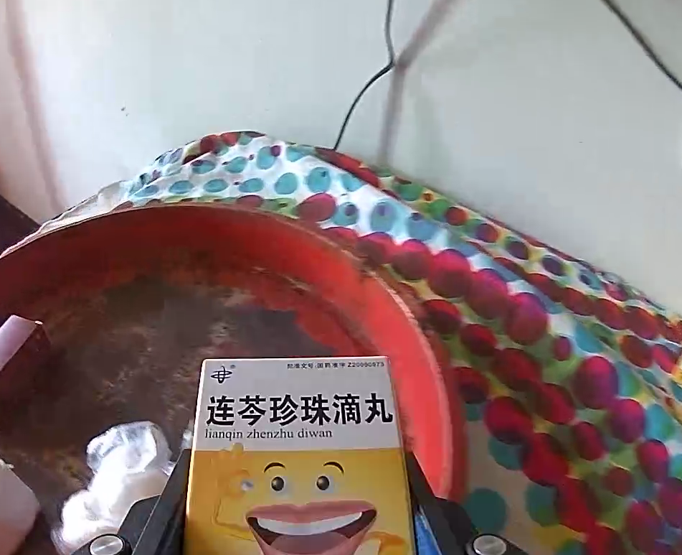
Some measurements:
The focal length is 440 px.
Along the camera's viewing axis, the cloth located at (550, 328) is 0.249 m out.
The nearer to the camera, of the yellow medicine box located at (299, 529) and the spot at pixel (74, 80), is the yellow medicine box located at (299, 529).
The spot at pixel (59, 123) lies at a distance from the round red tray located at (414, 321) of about 0.975 m.
